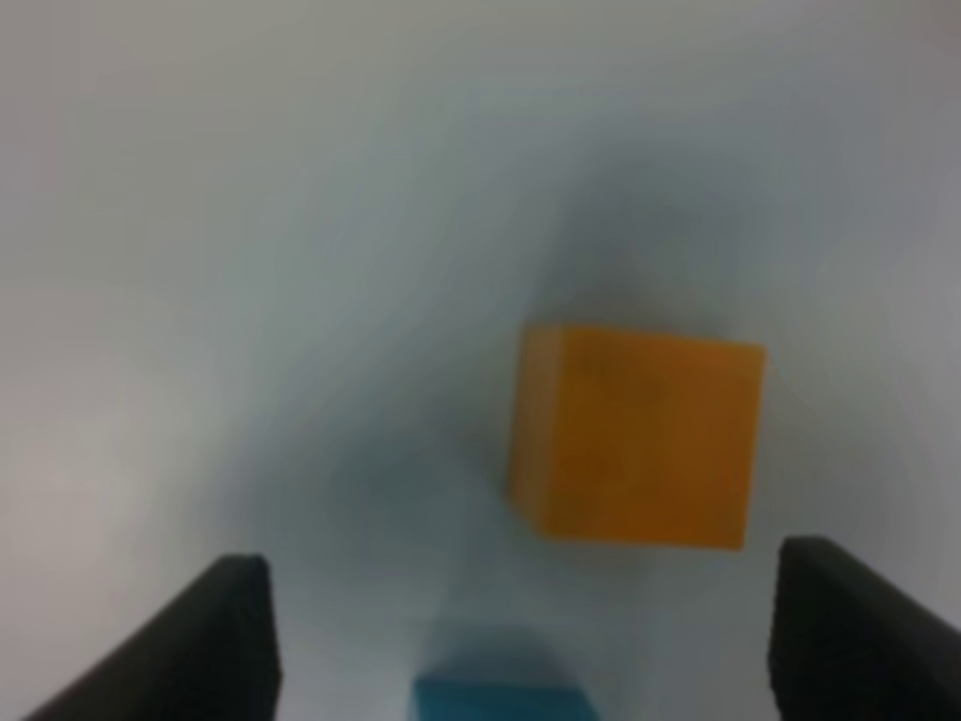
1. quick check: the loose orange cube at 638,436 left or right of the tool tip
Right, no doubt.
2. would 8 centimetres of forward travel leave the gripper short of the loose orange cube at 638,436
No.
